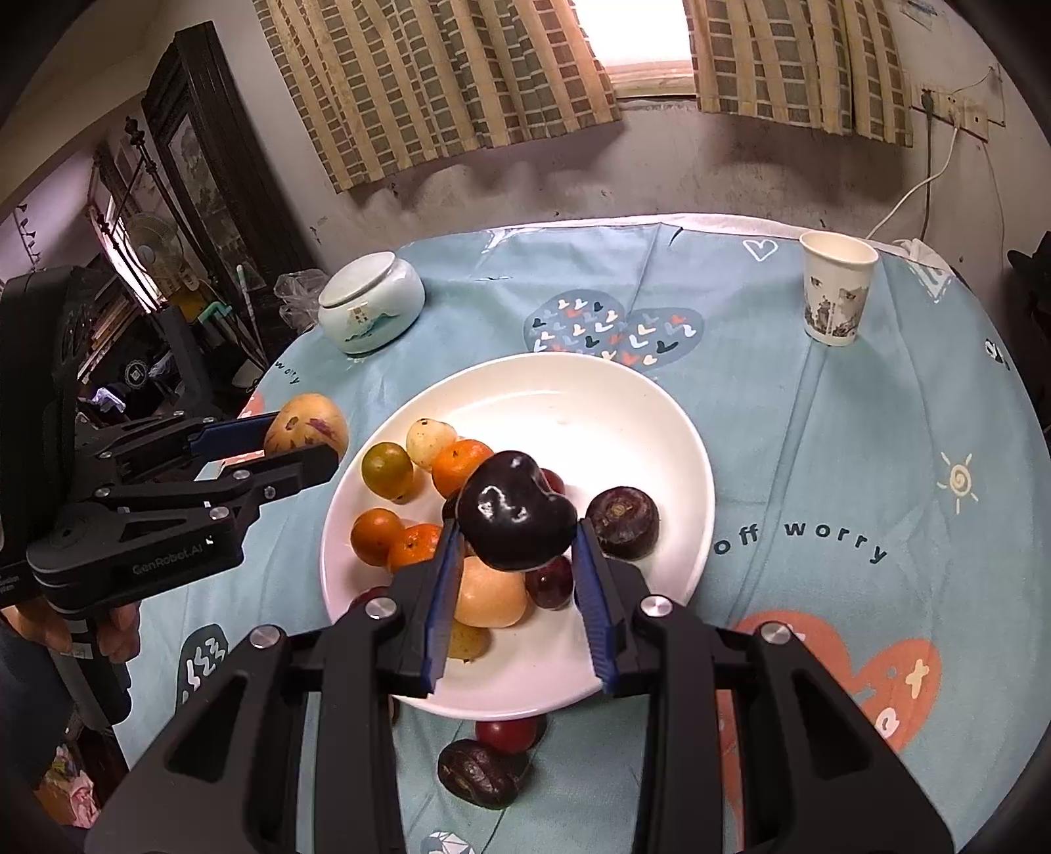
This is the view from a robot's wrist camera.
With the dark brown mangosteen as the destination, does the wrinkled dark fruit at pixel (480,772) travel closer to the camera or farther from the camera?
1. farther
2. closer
1
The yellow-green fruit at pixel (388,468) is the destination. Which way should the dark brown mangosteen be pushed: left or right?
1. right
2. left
2
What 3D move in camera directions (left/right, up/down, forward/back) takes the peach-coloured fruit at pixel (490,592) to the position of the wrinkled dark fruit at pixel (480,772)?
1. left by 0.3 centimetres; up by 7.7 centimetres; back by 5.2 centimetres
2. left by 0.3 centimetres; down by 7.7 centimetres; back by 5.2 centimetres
2
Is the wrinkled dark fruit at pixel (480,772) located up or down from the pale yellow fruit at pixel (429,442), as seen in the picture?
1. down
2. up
1
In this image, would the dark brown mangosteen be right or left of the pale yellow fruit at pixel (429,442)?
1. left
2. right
2
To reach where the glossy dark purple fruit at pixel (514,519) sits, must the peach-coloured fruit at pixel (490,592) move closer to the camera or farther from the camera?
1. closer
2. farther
1
